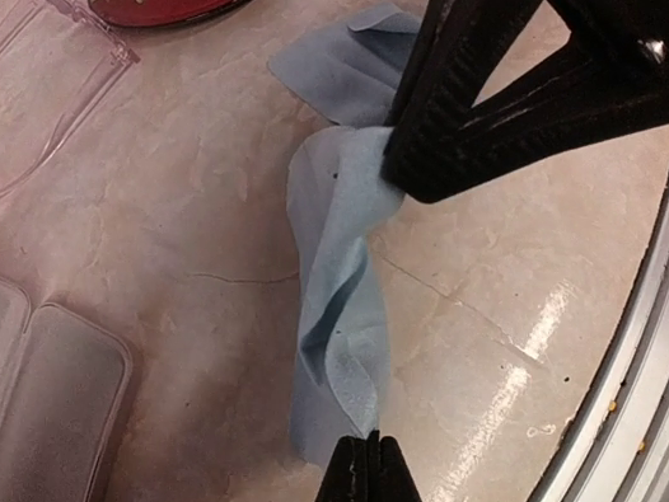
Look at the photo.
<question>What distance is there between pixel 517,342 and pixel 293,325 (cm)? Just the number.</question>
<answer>10.8</answer>
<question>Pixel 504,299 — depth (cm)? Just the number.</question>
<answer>20.9</answer>
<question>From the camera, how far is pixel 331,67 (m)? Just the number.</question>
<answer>0.251</answer>
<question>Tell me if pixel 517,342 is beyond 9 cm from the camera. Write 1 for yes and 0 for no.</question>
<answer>1</answer>
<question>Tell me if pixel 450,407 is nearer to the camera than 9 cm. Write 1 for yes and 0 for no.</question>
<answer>0</answer>
